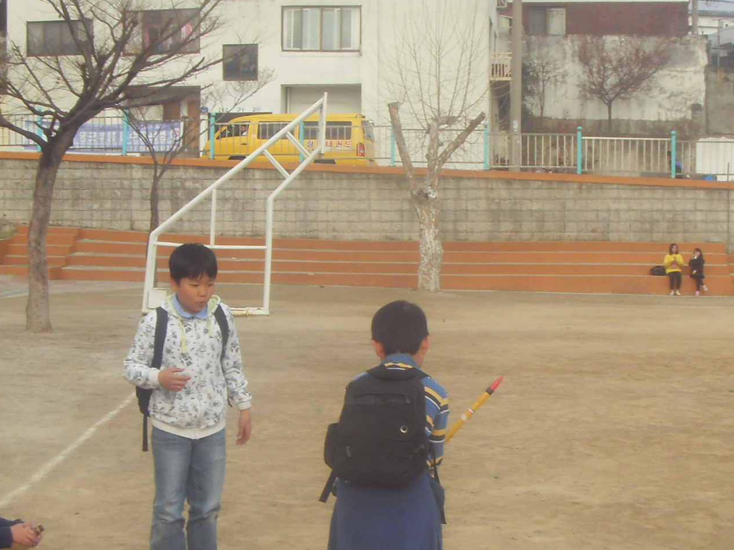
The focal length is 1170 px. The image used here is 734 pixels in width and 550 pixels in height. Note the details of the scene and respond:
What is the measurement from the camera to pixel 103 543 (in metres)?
6.13

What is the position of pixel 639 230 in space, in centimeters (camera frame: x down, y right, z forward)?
(-100, 614, 2670)

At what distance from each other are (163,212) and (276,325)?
11504mm

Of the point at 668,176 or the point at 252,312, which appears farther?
the point at 668,176

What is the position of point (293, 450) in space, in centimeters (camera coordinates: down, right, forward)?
(128, -53, 842)

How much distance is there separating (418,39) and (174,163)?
1202cm

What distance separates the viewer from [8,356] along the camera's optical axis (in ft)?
39.7

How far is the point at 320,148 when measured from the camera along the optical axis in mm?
17846

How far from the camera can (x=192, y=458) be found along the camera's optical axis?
5222mm

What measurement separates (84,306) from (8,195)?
10.8 metres

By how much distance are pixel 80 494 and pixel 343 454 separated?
11.4 feet

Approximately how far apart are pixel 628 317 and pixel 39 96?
19.9 metres

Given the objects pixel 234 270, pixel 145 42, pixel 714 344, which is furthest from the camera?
pixel 234 270

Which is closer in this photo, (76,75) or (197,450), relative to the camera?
(197,450)

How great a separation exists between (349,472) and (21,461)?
4.37 meters

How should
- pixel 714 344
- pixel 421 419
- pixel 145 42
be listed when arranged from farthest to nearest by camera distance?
pixel 145 42
pixel 714 344
pixel 421 419

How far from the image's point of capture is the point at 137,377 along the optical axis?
5.04m

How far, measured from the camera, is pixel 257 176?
27147mm

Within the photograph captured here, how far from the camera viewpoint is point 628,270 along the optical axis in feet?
83.5

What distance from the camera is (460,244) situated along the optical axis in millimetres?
26227

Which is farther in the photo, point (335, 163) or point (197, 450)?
point (335, 163)

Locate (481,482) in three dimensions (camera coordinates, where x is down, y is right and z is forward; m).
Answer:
(1.35, 0.74, 7.58)

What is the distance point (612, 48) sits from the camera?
136ft
